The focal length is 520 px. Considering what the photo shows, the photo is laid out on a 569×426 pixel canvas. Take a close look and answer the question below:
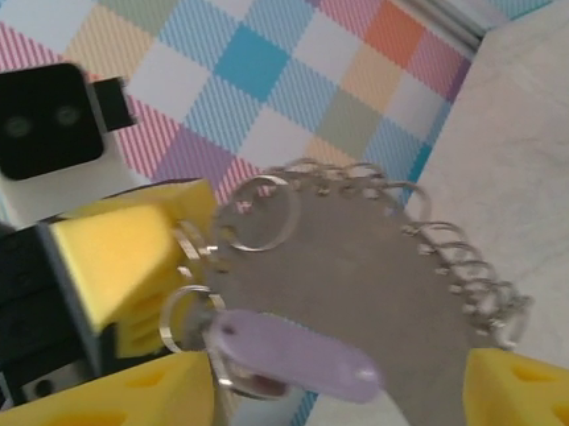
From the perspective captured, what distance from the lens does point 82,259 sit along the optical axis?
153 mm

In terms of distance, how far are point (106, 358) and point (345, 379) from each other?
7.9 cm

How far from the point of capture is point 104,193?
8.63 inches

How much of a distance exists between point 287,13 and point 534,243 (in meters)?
0.496

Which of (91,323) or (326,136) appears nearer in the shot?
(91,323)

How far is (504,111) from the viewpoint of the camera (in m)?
0.646

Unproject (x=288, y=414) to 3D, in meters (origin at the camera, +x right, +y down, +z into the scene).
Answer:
(0.008, 0.300, 0.791)

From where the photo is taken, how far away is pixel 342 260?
160 mm

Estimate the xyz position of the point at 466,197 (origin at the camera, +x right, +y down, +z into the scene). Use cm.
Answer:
(22.8, -2.0, 63.3)

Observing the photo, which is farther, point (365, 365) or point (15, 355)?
point (15, 355)

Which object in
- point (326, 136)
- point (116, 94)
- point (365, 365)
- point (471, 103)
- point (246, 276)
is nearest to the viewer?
point (365, 365)

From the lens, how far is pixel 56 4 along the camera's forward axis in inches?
26.97

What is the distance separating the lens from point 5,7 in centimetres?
67.0

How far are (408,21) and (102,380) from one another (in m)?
0.854

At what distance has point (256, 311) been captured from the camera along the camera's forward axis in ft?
0.502

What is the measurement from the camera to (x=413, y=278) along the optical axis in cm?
16.0

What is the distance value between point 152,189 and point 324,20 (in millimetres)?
670

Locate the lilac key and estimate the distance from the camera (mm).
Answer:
[293, 358], 131 mm
